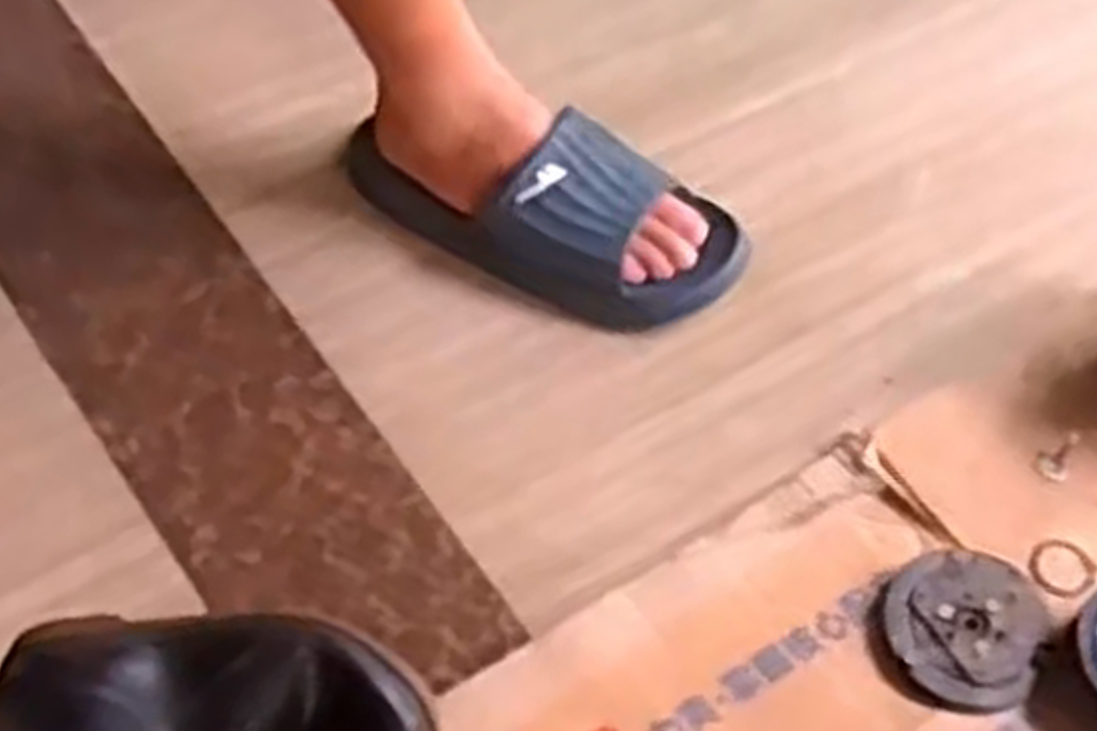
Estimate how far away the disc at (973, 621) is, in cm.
92.5
